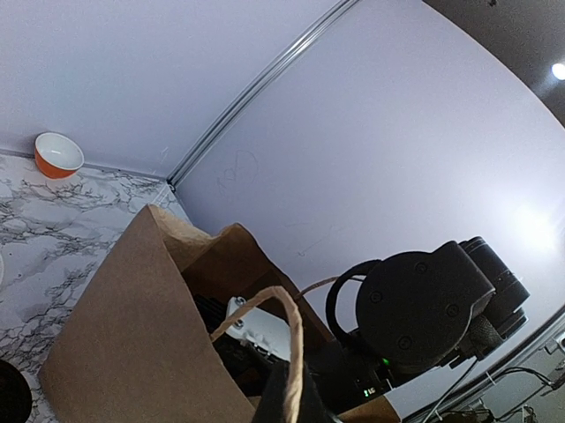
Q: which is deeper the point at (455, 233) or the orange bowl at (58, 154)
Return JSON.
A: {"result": "point at (455, 233)"}
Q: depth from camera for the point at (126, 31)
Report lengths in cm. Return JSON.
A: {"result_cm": 44.6}
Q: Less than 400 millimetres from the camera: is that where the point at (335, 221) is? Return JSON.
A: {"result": false}
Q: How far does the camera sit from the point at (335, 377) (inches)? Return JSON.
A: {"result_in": 7.1}
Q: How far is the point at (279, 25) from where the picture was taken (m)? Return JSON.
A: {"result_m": 0.688}
